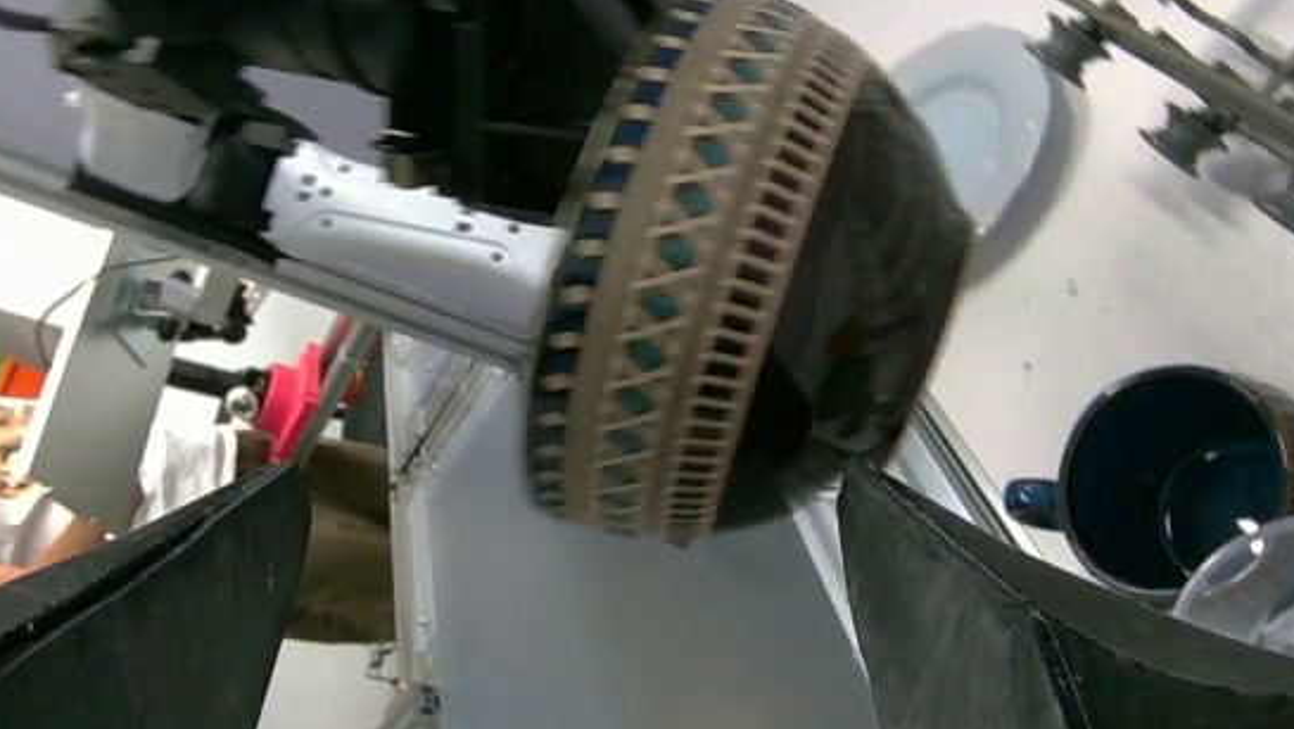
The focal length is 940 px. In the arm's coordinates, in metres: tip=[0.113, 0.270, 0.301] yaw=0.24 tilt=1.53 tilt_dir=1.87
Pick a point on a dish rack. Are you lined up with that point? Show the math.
Dish rack: at (1261, 112)
Spot straight below the gripper: (592, 490)
Offset right in the picture ~ 0.071 m
Offset up in the picture ~ 0.156 m
Picture right, in the arm's axes = (cos(yaw), sin(yaw)) = (cos(0.24), sin(0.24)) = (0.971, 0.238)
Picture up, in the arm's axes = (-sin(yaw), cos(yaw)) = (-0.238, 0.971)
Move = offset right * picture right + offset up * picture up = 0.071 * (0.971, 0.238) + 0.156 * (-0.238, 0.971) = (0.032, 0.168) m
Goal = tip + move = (0.113, 0.270) + (0.032, 0.168) = (0.145, 0.438) m
Distance to move = sqrt(0.032**2 + 0.168**2) = 0.171 m
Lined up (within 0.02 m)? 0.171 >= 0.02, so no
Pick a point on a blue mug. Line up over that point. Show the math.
Blue mug: at (1188, 454)
Spot straight below the gripper: (592, 490)
Offset right in the picture ~ -0.014 m (as if seen from straight overhead; perspective puts the point's pixel right of the landing spot)
Offset up in the picture ~ 0.100 m
Picture right, in the arm's axes = (cos(yaw), sin(yaw)) = (cos(0.24), sin(0.24)) = (0.971, 0.238)
Picture up, in the arm's axes = (-sin(yaw), cos(yaw)) = (-0.238, 0.971)
Move = offset right * picture right + offset up * picture up = -0.014 * (0.971, 0.238) + 0.100 * (-0.238, 0.971) = (-0.037, 0.094) m
Goal = tip + move = (0.113, 0.270) + (-0.037, 0.094) = (0.076, 0.364) m
Distance to move = sqrt((-0.037)**2 + 0.094**2) = 0.101 m
Already lined up (within 0.02 m)? 0.101 >= 0.02, so no
